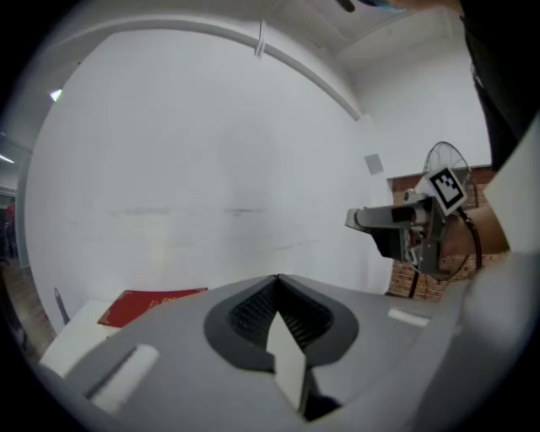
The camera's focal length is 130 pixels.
- How far from the spot at column 304, row 147 is the spot at column 202, row 105?
(a) 9.4 inches
(b) 19.4 inches
(c) 40.4 inches
- b
- Could you estimate how far the spot at column 294, row 239 is from the camera?
(a) 30.6 inches
(b) 15.0 inches
(c) 43.8 inches
(d) 21.4 inches
- d
- Could you estimate how far the spot at column 293, row 262 is from the camera?
(a) 4.7 inches
(b) 21.1 inches
(c) 9.9 inches
- b
- Which is further off, the spot at column 279, row 186 or the spot at column 304, row 147?
(a) the spot at column 279, row 186
(b) the spot at column 304, row 147
- b
- Work out how far the spot at column 175, row 229 is from the spot at column 279, row 186.
(a) 25.3 inches
(b) 15.6 inches
- b
- i need the depth for the spot at column 175, row 229
(a) 12.5 inches
(b) 17.9 inches
(c) 36.9 inches
(d) 25.7 inches
- a
- What is the depth value of the spot at column 256, row 170?
(a) 17.9 inches
(b) 5.6 inches
(c) 10.0 inches
- a
- What's the distance from my viewpoint to the spot at column 202, row 105?
(a) 31.2 inches
(b) 20.5 inches
(c) 13.4 inches
(d) 8.8 inches
- c
